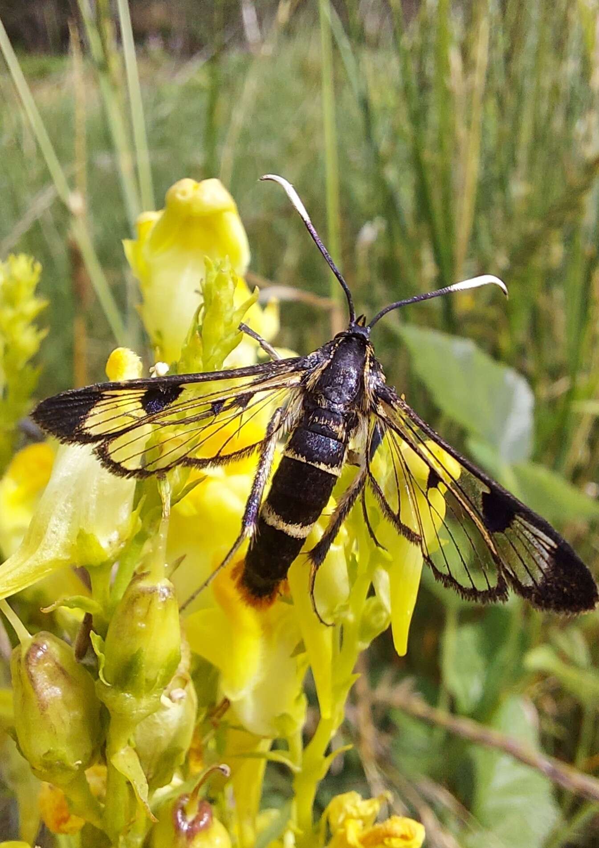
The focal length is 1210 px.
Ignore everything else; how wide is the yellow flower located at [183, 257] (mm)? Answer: I'd estimate 9 mm.
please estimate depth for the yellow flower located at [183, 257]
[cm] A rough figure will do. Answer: Depth: 8 cm.
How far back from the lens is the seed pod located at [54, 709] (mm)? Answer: It's roughly 61 mm from the lens.
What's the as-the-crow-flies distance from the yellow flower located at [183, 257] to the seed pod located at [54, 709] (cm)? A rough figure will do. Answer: About 3 cm apart.
